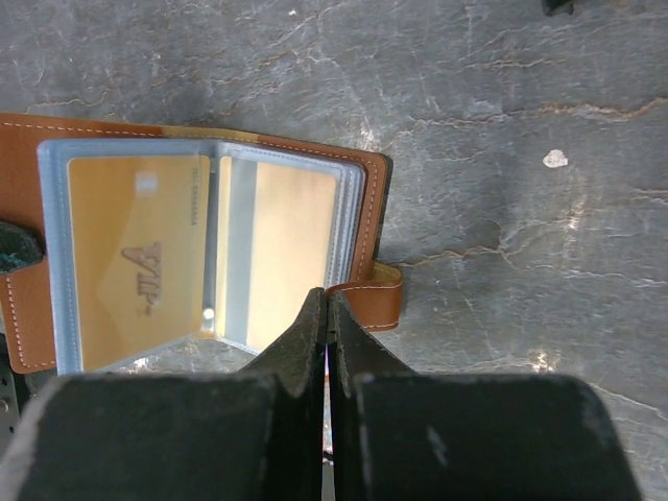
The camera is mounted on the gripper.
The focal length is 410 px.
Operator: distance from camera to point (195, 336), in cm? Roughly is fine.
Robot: approximately 20 cm
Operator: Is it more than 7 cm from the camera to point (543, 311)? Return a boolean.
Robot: true
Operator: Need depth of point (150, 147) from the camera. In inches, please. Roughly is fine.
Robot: approximately 6 in
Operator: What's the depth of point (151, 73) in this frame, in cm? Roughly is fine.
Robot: approximately 19 cm
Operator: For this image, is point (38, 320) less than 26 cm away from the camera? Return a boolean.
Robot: true
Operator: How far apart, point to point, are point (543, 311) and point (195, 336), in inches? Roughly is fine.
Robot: approximately 6 in
